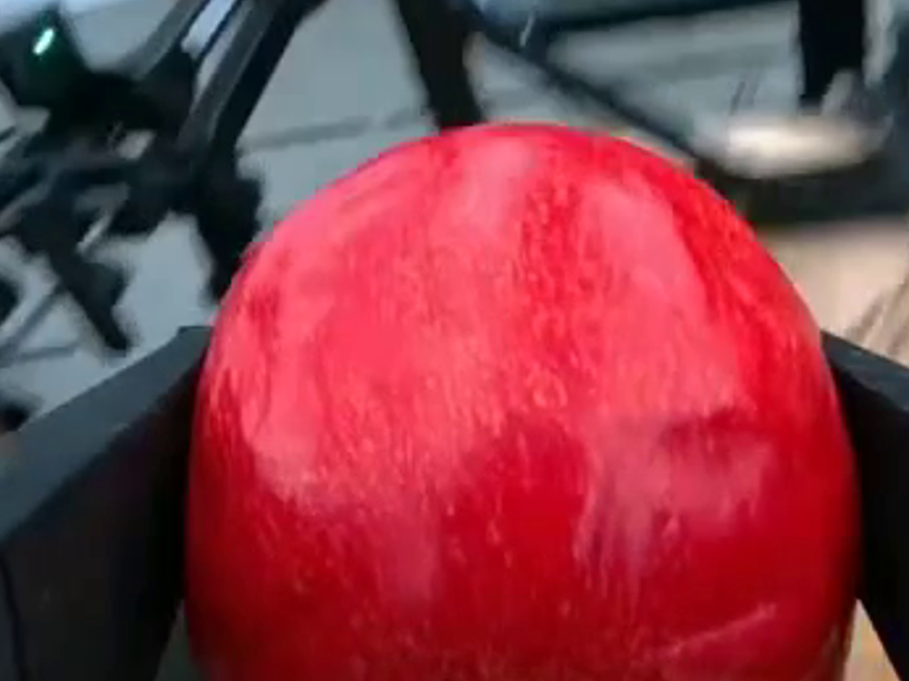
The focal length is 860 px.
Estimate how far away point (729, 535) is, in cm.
7.3
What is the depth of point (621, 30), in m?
0.958
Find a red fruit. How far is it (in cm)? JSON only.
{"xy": [526, 474], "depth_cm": 7.2}
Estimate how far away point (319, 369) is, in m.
0.078
